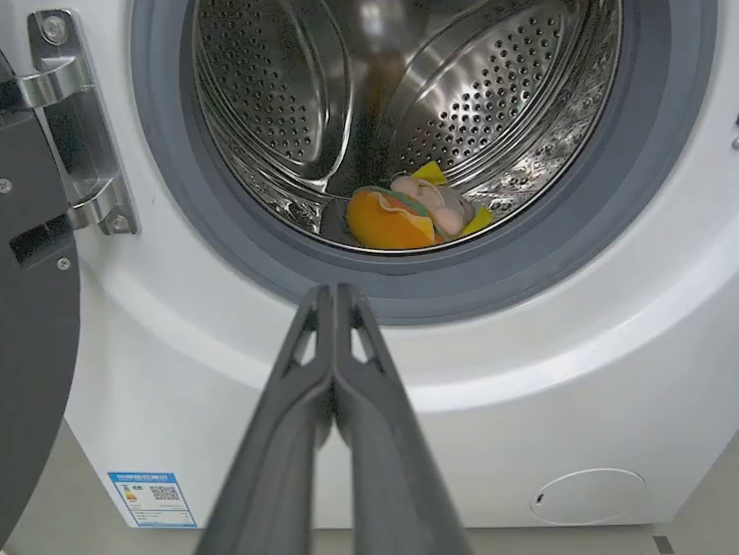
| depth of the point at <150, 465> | 47 centimeters |
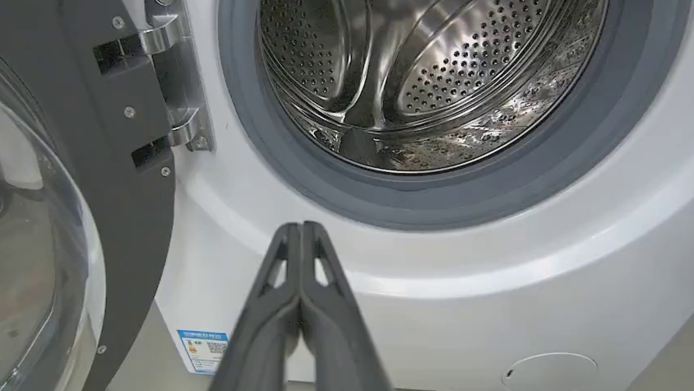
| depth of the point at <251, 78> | 33 centimeters |
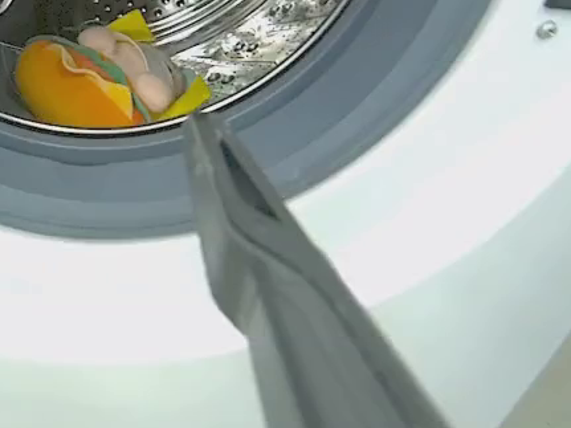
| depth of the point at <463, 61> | 35 centimeters |
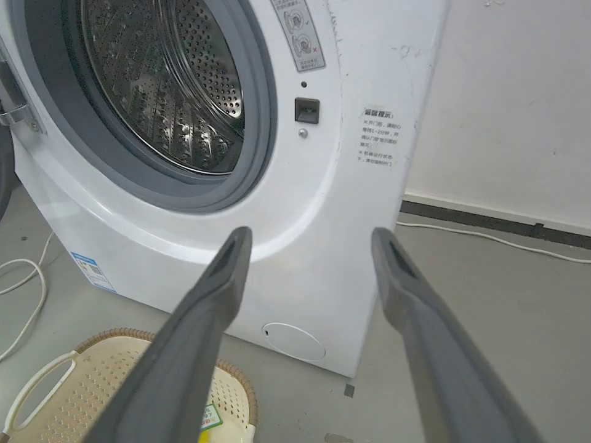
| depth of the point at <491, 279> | 70 centimeters |
